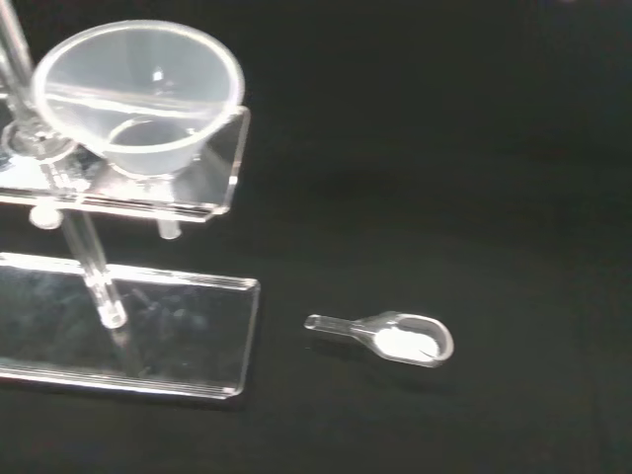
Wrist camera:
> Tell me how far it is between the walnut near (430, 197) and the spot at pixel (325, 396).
I can't tell, because I don't see any walnut.
